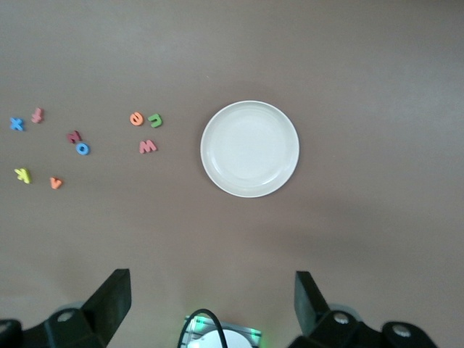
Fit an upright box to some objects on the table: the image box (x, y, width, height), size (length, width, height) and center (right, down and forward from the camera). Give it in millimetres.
white plate: [201, 101, 98, 96]; [195, 193, 18]; [37, -49, 584] mm

